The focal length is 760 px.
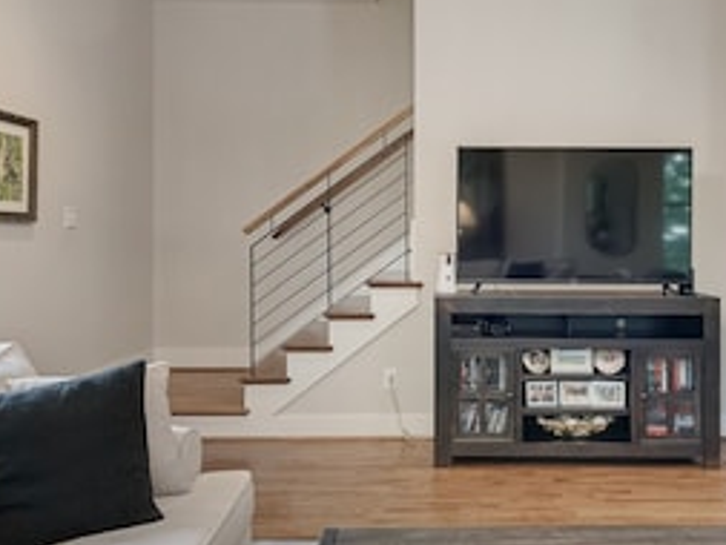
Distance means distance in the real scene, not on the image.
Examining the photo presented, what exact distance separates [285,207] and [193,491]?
3396mm

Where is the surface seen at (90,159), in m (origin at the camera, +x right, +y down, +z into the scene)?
(-1.63, -0.70, 4.75)

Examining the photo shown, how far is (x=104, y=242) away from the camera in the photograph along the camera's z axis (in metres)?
4.98

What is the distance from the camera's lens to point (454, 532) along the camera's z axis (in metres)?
2.13

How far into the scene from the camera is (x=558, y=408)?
4.05 m

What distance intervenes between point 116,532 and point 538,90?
3349 mm

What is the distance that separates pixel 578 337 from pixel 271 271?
8.42 feet

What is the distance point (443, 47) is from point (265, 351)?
2.58 metres

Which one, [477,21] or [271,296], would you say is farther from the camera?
[271,296]

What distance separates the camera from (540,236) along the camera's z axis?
4169 mm

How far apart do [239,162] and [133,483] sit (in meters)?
3.96

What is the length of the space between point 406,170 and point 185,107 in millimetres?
1758

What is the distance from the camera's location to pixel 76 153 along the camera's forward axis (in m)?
4.57

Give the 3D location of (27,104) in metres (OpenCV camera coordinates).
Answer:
(-1.69, -0.87, 4.01)

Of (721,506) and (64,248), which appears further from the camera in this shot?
(64,248)

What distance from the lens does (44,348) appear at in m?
4.21

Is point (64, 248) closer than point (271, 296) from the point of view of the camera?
Yes

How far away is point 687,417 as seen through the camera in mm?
3972

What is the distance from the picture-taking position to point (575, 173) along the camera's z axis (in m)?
4.12

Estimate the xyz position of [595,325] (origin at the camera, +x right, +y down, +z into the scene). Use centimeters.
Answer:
(131, 29, 411)

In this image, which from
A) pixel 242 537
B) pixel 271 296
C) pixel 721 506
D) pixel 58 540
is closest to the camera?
pixel 58 540

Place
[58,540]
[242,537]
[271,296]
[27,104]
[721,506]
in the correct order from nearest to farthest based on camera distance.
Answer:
1. [58,540]
2. [242,537]
3. [721,506]
4. [27,104]
5. [271,296]

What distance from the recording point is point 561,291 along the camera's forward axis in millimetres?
4293
